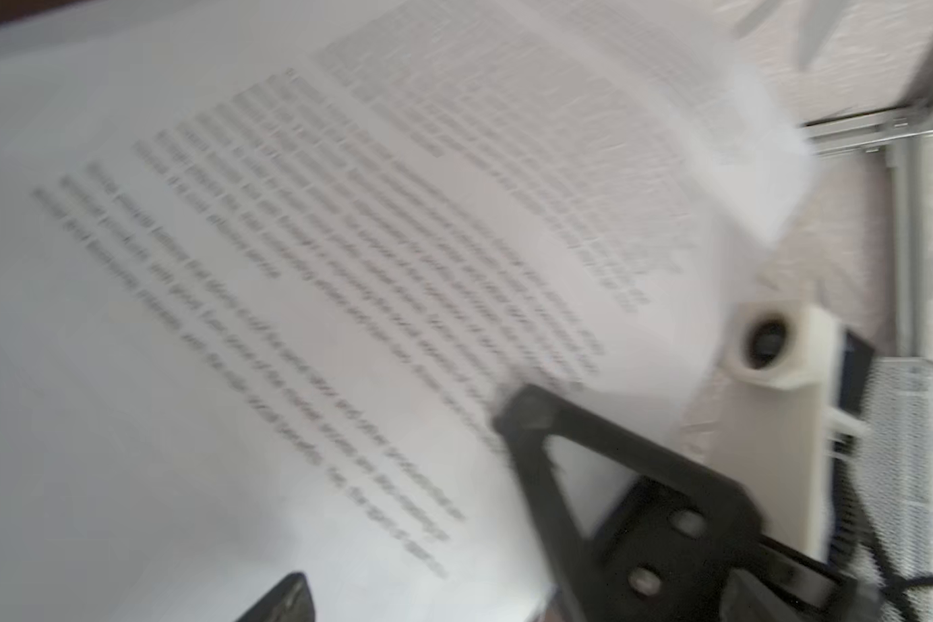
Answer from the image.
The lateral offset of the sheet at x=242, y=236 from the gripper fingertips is 75 mm to the left.
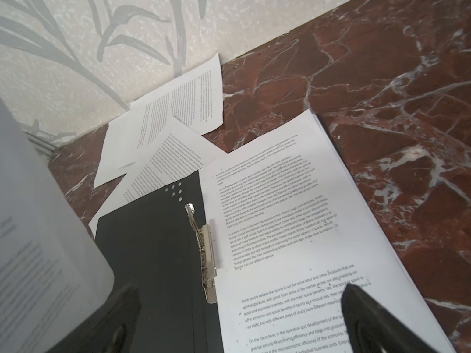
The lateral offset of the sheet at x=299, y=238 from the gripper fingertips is 80 mm to the right.
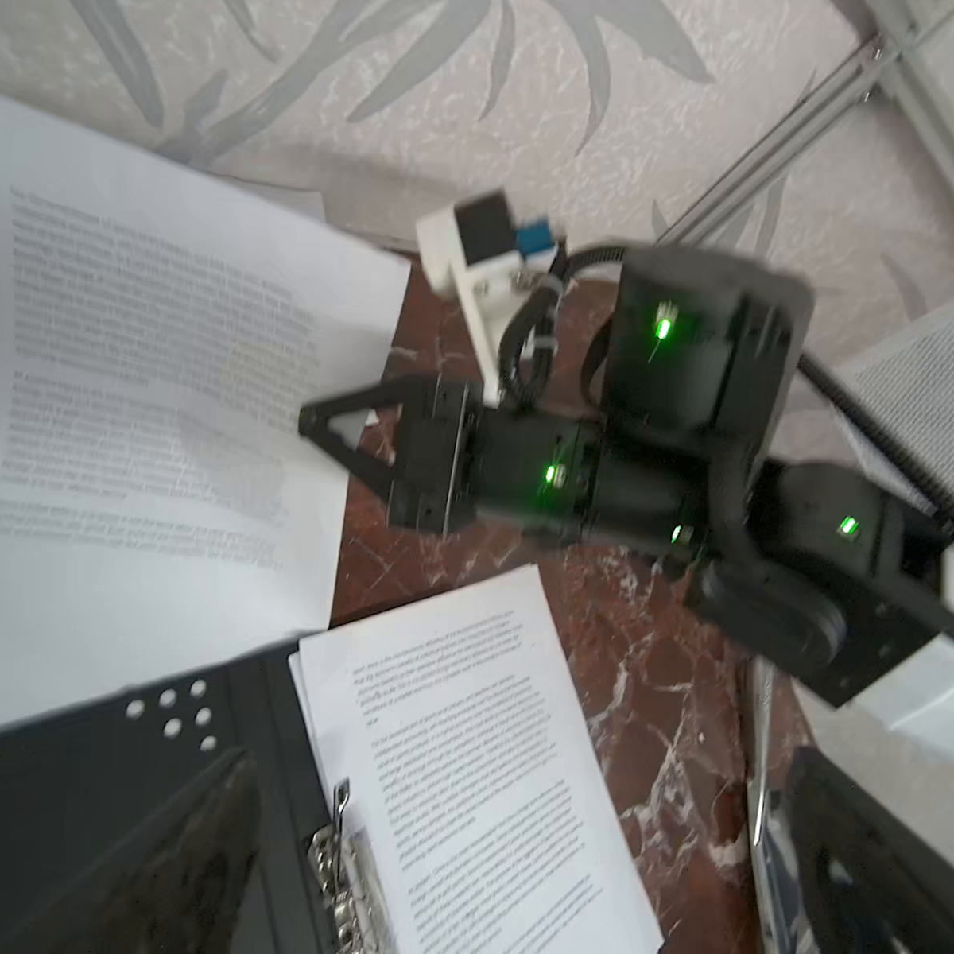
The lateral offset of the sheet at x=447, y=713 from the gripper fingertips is 50 mm to the left.
